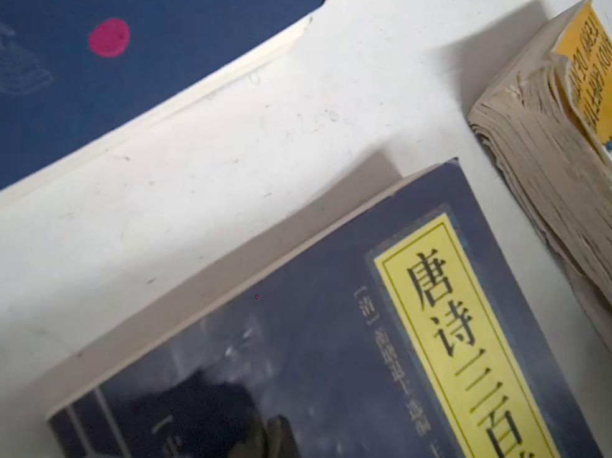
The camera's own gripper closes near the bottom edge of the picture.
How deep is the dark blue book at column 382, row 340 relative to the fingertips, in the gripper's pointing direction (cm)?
2.2 cm
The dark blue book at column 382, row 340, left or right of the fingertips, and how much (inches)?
1.3 in to the right
